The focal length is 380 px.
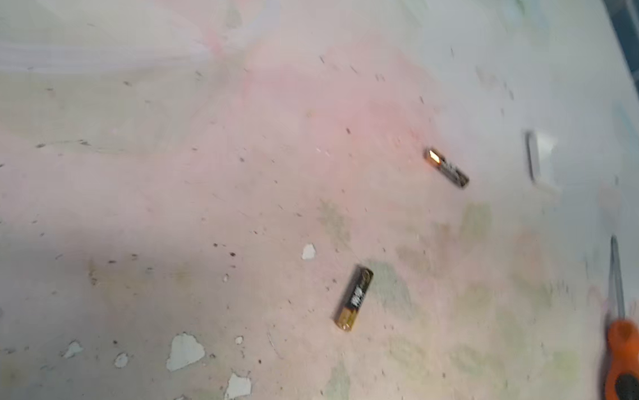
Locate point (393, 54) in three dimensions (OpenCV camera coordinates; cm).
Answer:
(6.7, -12.0, 37.9)

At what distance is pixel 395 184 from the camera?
1.034ft

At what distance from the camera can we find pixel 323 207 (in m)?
0.275

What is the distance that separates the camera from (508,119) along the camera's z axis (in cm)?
42.1

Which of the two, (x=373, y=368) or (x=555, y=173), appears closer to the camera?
(x=373, y=368)

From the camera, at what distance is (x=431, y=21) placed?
0.427 m

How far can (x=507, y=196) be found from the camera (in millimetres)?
372

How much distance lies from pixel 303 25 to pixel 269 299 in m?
0.221

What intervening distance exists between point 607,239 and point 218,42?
0.429 metres

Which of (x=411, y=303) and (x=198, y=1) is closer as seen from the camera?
(x=411, y=303)

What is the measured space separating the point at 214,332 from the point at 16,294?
99 mm

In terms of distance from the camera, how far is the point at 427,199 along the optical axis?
32.4 cm

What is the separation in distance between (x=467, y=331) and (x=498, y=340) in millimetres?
33

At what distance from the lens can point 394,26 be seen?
1.299 ft

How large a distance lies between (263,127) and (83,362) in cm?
18.0

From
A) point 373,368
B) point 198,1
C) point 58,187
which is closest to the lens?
point 58,187

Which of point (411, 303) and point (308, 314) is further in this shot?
point (411, 303)

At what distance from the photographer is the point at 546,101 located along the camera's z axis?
46.8 centimetres

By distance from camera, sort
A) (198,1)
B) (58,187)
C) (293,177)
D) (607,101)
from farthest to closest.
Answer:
(607,101)
(198,1)
(293,177)
(58,187)

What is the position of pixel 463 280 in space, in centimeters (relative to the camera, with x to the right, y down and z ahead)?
(11.7, 6.3, 30.7)

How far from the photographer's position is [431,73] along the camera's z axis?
1.288ft

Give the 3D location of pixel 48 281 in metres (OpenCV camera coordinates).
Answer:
(-0.140, 0.039, 0.184)

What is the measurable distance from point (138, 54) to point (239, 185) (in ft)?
0.340
